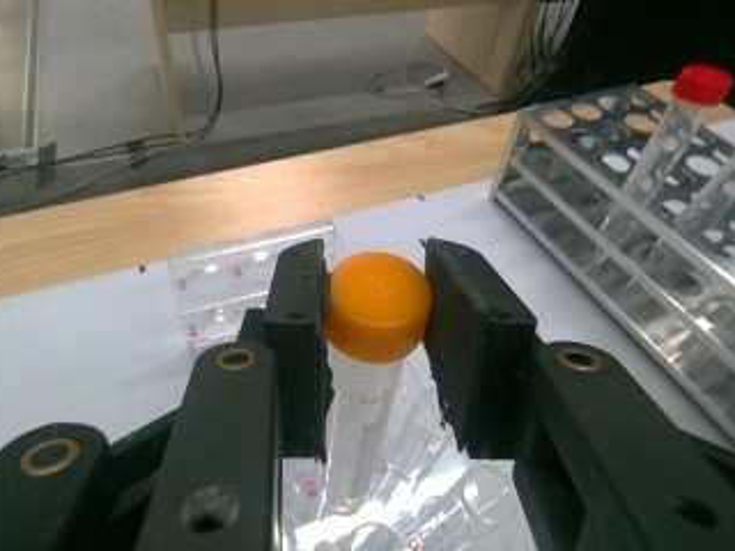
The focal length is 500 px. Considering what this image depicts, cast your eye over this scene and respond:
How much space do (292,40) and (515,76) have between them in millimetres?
934

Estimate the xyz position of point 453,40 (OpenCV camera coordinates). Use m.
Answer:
(0.343, -0.950, 2.042)

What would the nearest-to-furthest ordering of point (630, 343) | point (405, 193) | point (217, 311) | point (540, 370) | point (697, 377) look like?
point (540, 370), point (217, 311), point (697, 377), point (630, 343), point (405, 193)

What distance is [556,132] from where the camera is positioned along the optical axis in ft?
1.022

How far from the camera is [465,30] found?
1.932 metres

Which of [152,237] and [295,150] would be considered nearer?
[152,237]

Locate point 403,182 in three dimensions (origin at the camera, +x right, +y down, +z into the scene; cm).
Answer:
(2.8, -7.6, 41.4)

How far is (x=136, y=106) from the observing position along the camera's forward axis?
5.417 ft

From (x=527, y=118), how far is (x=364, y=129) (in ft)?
4.634

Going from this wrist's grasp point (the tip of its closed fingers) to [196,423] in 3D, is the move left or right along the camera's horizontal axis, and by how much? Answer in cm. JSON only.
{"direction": "left", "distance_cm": 2.0}

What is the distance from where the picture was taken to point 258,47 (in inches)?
79.56

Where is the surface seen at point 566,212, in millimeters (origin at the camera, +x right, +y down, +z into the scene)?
(120, -39, 315)

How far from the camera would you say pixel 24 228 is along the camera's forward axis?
1.101ft

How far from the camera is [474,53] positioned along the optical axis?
1.923m

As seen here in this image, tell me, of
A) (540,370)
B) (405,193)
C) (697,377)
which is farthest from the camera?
(405,193)

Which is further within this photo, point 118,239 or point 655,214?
point 118,239

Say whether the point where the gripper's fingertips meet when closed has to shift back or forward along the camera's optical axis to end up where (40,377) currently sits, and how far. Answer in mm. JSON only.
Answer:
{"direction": "forward", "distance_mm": 131}

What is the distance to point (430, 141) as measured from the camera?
0.460m

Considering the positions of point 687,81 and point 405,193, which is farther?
point 405,193

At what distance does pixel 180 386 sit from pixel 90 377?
4.7 cm

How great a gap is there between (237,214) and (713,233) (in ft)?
0.955

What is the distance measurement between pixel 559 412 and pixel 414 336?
0.038 metres

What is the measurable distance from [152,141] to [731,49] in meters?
1.479

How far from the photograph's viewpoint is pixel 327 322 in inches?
3.93

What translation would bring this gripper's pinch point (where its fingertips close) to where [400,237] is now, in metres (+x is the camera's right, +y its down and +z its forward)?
(0.022, -0.028, 0.228)

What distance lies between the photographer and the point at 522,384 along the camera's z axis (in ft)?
0.260

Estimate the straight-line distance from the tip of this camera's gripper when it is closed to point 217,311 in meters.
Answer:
0.107
